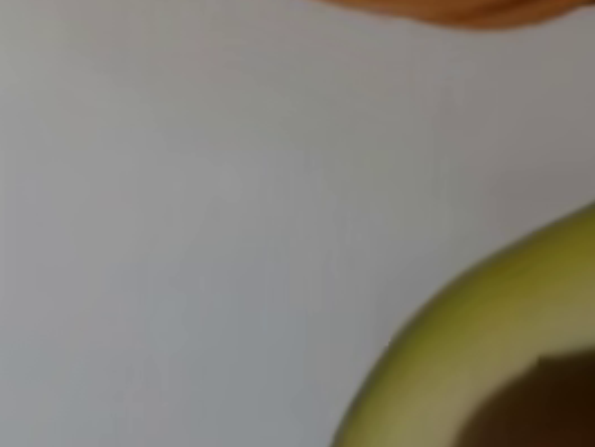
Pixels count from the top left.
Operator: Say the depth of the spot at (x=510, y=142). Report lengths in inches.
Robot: 7 in.
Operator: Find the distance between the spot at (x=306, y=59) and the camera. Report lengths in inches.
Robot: 8 in.
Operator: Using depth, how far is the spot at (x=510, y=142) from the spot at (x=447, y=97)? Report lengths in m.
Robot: 0.01 m.
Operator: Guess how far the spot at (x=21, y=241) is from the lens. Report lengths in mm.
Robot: 205 mm.
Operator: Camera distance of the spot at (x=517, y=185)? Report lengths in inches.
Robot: 7 in.
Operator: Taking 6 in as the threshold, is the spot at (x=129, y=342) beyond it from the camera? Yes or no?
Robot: Yes.
